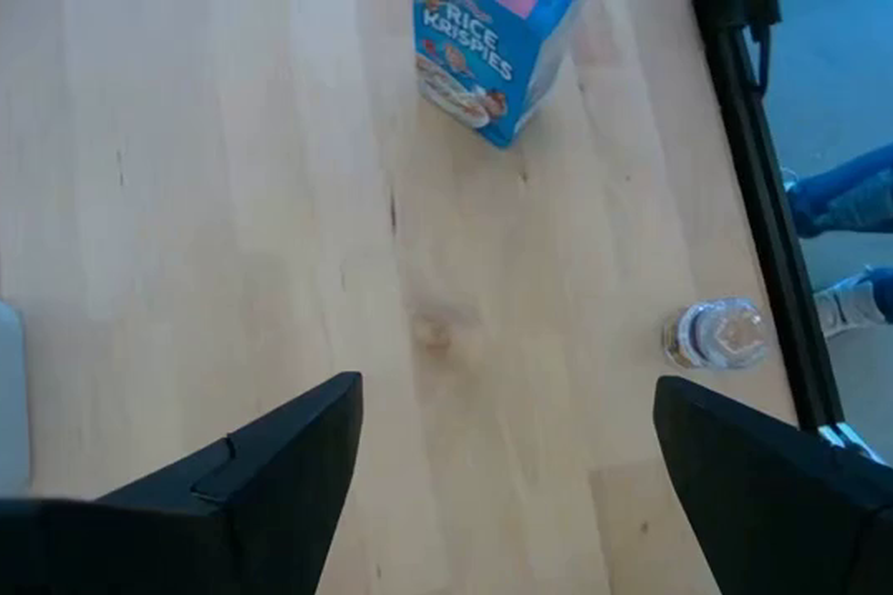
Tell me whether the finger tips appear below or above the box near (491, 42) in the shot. In the shot, the finger tips are below the box near (491, 42).
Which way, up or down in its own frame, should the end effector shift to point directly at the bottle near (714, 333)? Move down.
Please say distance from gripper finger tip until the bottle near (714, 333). Estimated at 219 mm.
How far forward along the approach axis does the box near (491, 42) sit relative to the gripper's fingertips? 190 mm.
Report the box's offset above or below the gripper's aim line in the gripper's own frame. Target offset 86 mm up.
